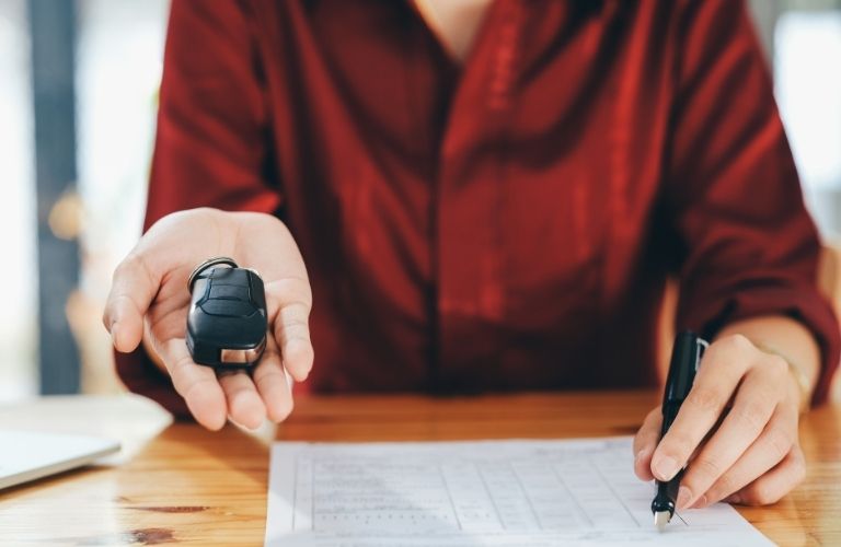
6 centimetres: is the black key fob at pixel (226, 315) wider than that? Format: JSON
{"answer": false}

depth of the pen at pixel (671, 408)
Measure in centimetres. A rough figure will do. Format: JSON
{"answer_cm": 83}

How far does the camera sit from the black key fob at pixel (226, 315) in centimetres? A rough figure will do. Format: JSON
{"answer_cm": 80}

